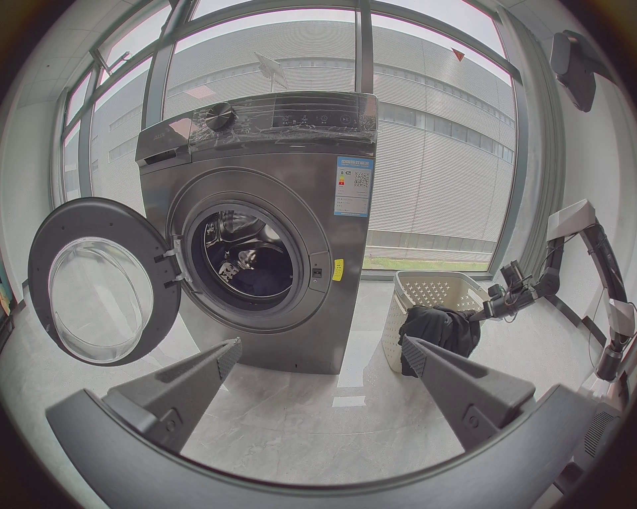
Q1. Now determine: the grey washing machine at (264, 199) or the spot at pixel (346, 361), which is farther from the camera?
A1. The spot at pixel (346, 361)

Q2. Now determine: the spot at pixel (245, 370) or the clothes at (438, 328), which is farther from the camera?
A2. The spot at pixel (245, 370)

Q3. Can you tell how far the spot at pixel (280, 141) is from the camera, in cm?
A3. Approximately 26.7 centimeters

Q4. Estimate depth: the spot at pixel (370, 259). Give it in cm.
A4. Approximately 121.0 centimeters

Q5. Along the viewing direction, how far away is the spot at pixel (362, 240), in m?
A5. Approximately 0.340 meters

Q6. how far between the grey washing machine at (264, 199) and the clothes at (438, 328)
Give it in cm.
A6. Approximately 54.6 centimeters

